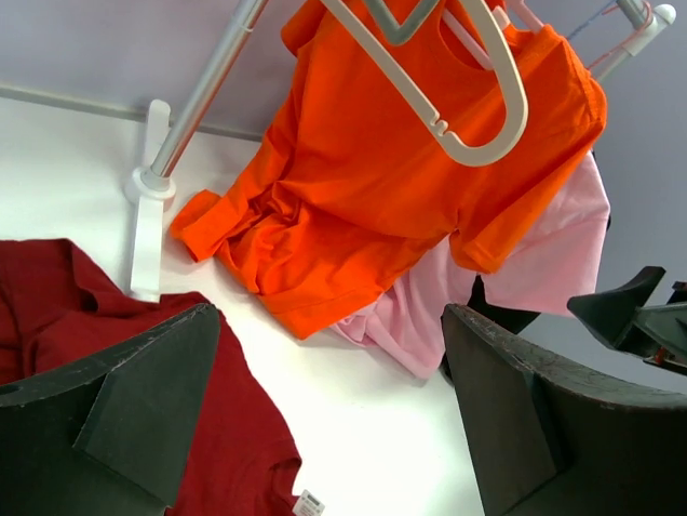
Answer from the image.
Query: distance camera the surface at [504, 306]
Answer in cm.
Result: about 60.7 cm
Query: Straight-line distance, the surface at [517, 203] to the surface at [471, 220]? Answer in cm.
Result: about 5.8 cm
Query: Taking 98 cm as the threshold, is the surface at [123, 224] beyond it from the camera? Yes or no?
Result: no
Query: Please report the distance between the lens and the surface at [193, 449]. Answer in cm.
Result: about 35.5 cm
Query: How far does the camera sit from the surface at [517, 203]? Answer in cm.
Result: about 48.0 cm
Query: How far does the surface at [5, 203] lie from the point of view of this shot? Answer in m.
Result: about 0.425 m
